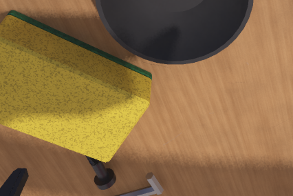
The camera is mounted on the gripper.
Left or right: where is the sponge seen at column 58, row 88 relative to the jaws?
left
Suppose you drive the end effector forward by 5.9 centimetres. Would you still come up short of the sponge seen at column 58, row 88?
yes
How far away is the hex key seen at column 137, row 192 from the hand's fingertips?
roughly 25.6 centimetres
